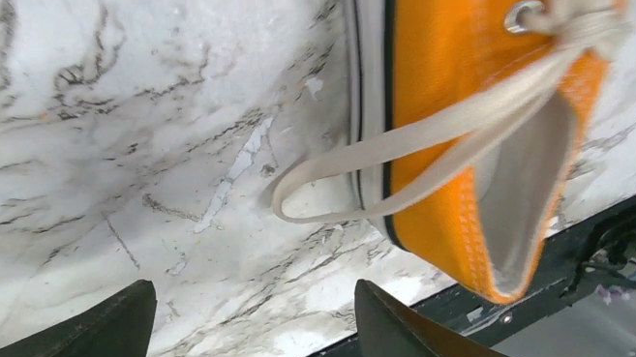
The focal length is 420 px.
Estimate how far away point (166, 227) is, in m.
0.170
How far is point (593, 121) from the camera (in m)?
0.258
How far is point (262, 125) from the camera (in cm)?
16.2
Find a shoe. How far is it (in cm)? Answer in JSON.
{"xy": [479, 70], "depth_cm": 12.8}
